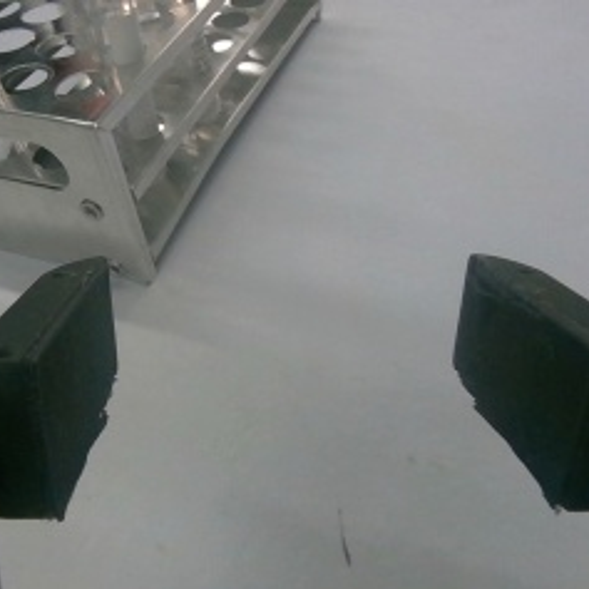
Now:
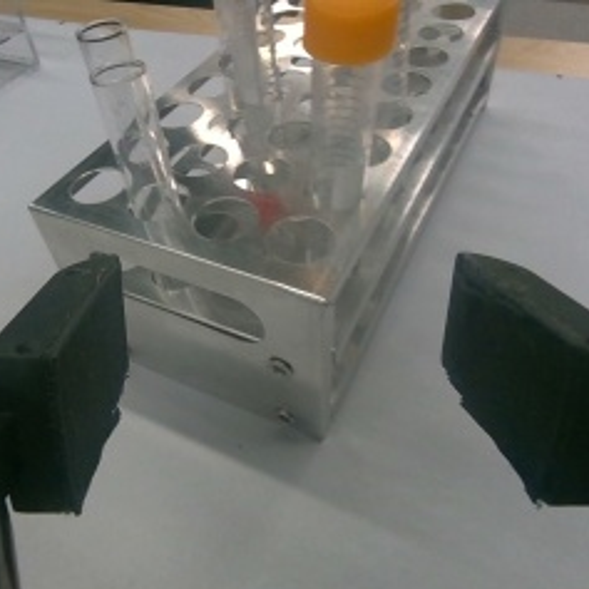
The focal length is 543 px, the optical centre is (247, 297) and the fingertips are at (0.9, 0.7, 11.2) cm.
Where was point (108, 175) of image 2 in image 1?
out of view
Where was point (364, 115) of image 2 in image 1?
out of view
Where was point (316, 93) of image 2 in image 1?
out of view
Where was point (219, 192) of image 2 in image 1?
[23, 61]
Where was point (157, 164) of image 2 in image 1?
out of view
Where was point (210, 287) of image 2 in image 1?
[12, 135]
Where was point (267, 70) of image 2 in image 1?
out of view
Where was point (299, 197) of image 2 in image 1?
[86, 57]
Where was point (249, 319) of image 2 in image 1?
[57, 168]
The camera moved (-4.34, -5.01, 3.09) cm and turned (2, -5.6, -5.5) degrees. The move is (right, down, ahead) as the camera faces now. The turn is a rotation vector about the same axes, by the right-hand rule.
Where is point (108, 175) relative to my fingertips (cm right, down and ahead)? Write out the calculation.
In image 1: out of view, so can't triangulate
Depth by eye ≈ 18.5 cm
Right of the camera = (x - centre x) * depth / focal length = (108 - 247) * 18.5 / 543 = -4.7 cm
Down from the camera = (y - centre y) * depth / focal length = (175 - 297) * 18.5 / 543 = -4.2 cm
From the fingertips = (right, down, depth) - fingertips = (-4.7, -4.2, 18.5) - (0.9, 0.7, 11.2) = (-5.6, -4.9, 7.3) cm
Between the fingers? no
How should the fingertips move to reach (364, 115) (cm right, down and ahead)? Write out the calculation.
In image 1: out of view, so can't triangulate
Depth by eye ≈ 13.4 cm
Right of the camera = (x - centre x) * depth / focal length = (364 - 247) * 13.4 / 543 = 2.9 cm
Down from the camera = (y - centre y) * depth / focal length = (115 - 297) * 13.4 / 543 = -4.5 cm
From the fingertips = (right, down, depth) - fingertips = (2.9, -4.5, 13.4) - (0.9, 0.7, 11.2) = (2.0, -5.2, 2.2) cm
Between the fingers? no
